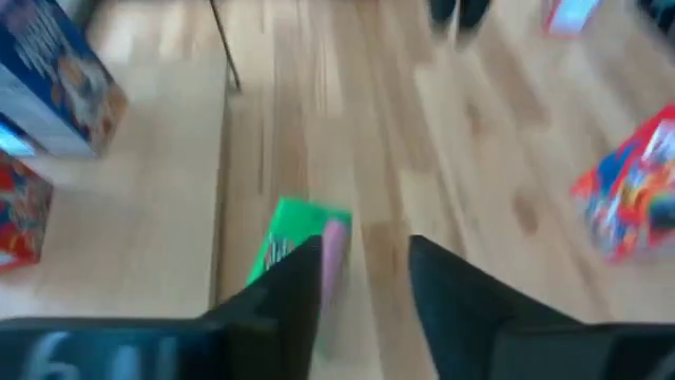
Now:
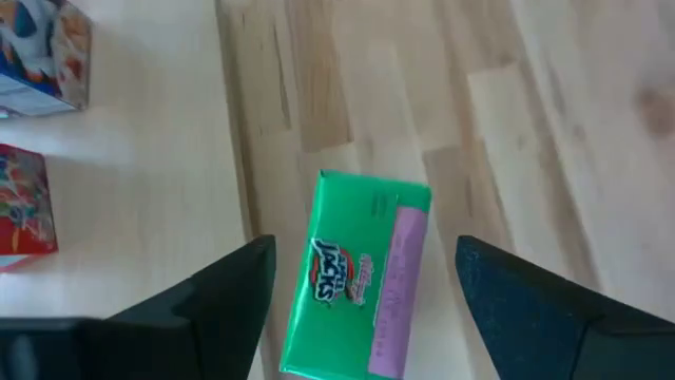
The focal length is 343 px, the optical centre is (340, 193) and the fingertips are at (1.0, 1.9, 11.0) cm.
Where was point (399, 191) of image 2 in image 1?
[333, 212]
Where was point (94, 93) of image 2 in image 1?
[113, 147]
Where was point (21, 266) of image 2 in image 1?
[5, 271]
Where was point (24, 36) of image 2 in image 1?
[84, 98]
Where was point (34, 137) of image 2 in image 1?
[54, 171]
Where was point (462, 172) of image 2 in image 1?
[391, 243]
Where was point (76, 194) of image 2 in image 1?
[72, 219]
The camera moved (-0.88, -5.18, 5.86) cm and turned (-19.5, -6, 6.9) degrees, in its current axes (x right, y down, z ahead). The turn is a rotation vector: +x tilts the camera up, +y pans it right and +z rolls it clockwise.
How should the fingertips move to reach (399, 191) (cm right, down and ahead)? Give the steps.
Match in image 1: (333, 212)
Lens distortion: small
With the camera's turn undone = (333, 212) rotated by (19.5, 6, -6.9) degrees = (365, 91)
Disparity in y = 91 - 191 = -100 px
Pixels from centre = 91 - 193 = -102 px
Depth = (focal length · move down - pixels from centre · move ahead) / disparity = (343 · (-5.18) - (-102) · 5.86) / (-100) = (-1776.74 - (-597.72)) / (-100) = -1179.02 / (-100) = 11.8 cm
Right of the camera = (x - centre x) · depth / focal length = (399 - 340) · 11.8 / 343 = 2.0 cm
Down from the camera = (y - centre y) · depth / focal length = (191 - 193) · 11.8 / 343 = -0.1 cm
From the fingertips = (right, down, depth) - fingertips = (2.0, -0.1, 11.8) - (1.0, 1.9, 11.0) = (1.0, -2.0, 0.8) cm
Would closing now pinch that exact spot? maybe
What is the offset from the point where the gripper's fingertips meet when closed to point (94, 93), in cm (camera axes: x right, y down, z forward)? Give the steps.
Match in image 1: (113, 147)
Lens distortion: small
With the camera's turn undone = (113, 147) rotated by (19.5, 6, -6.9) degrees = (133, 53)
Disparity in y = 53 - 93 = -40 px
Pixels from centre = 53 - 193 = -140 px
Depth = (focal length · move down - pixels from centre · move ahead) / disparity = (343 · (-5.18) - (-140) · 5.86) / (-40) = (-1776.74 - (-820.4)) / (-40) = -956.34 / (-40) = 23.9 cm
Right of the camera ≈ -17.3 cm
Down from the camera ≈ -7.1 cm
From the fingertips = (right, down, depth) - fingertips = (-17.3, -7.1, 23.9) - (1.0, 1.9, 11.0) = (-18.3, -9.0, 12.9) cm
Would closing now pinch that exact spot? no
